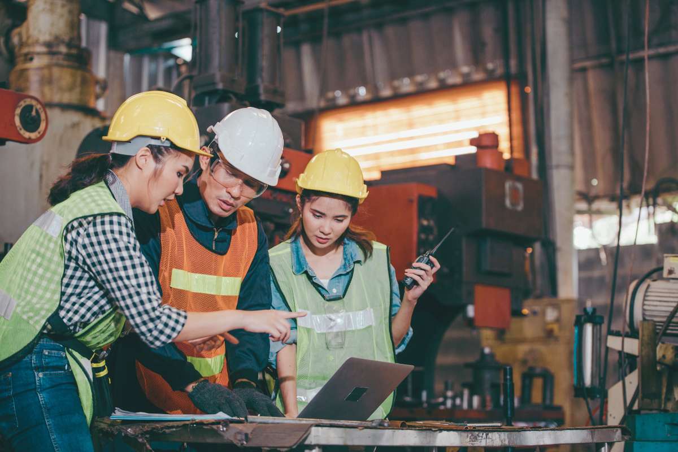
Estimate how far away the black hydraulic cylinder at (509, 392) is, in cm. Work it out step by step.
Edge pixels: (508, 365), (509, 426)
Actual span ≈ 19.0 cm
Span in pixels = √((509 − 508)² + (426 − 365)²) = 61 px
Focal length ≈ 830 px
Depth = focal length × actual span / span in pixels = 830 × 19.0 / 61 = 258.5 cm
